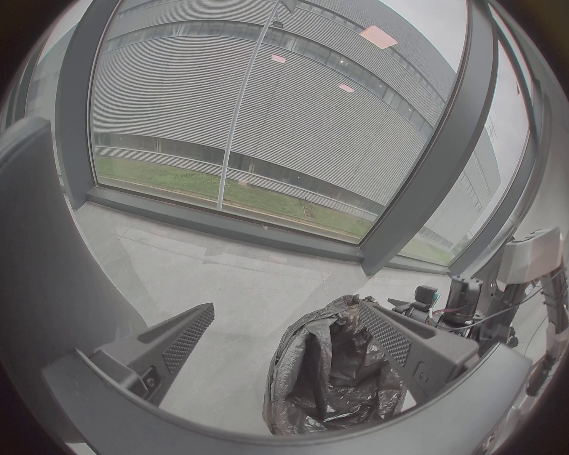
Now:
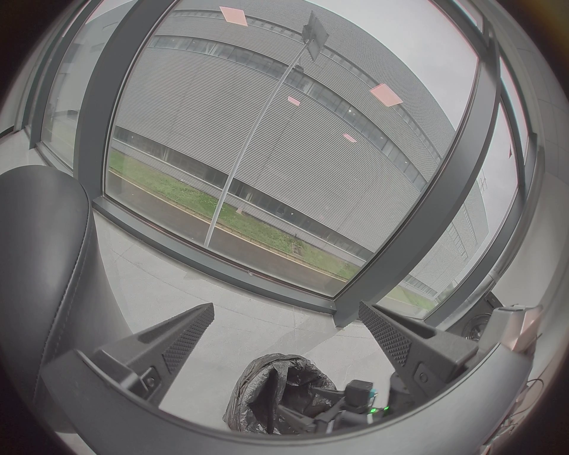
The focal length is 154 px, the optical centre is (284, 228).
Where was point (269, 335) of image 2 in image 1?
[297, 291]
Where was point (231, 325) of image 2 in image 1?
[253, 285]
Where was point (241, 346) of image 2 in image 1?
[267, 307]
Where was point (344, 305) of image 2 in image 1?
[372, 251]
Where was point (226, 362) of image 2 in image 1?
[252, 327]
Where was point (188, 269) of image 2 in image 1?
[196, 234]
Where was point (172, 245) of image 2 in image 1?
[175, 212]
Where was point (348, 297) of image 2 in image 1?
[376, 241]
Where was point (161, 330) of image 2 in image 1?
on the gripper
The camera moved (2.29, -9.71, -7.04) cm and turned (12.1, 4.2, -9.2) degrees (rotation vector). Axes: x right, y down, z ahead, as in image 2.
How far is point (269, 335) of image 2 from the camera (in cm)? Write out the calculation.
Same point in image 1: (297, 291)
Lens distortion: too large to triangulate
Depth ≈ 52.8 cm
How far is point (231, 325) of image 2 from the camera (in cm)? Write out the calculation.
Same point in image 1: (253, 285)
Lens distortion: too large to triangulate
Depth ≈ 49.2 cm
